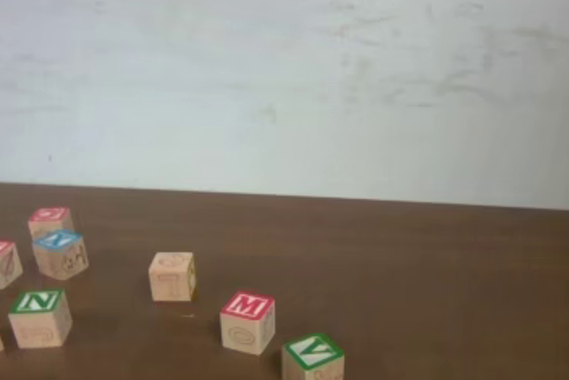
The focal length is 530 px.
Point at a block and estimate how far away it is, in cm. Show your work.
Pixel: (248, 312)
Edge pixels: (241, 349), (253, 294)
Apparent size = √((253 - 241)² + (349 - 294)²) = 56 px
Physical size ≈ 4.1 cm
Distance from the camera = focal length · physical size / apparent size = 530 · 4.1 / 56 = 38.8 cm
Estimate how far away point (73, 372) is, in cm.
35.6
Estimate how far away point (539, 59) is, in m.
0.544
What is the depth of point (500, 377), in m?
0.367
